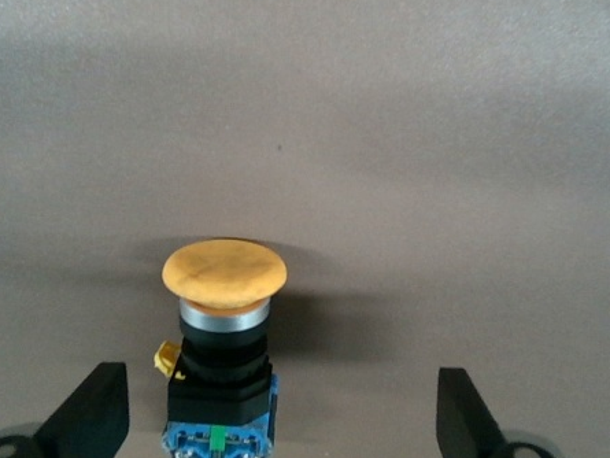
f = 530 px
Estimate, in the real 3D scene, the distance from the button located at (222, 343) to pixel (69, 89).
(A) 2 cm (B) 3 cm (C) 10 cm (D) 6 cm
(C)
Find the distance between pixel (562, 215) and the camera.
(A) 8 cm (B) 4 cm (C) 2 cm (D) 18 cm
(D)
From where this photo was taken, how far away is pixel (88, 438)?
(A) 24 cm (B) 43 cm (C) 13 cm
(C)
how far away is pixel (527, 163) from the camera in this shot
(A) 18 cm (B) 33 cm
(A)
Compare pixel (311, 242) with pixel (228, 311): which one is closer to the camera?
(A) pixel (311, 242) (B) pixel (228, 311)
(B)
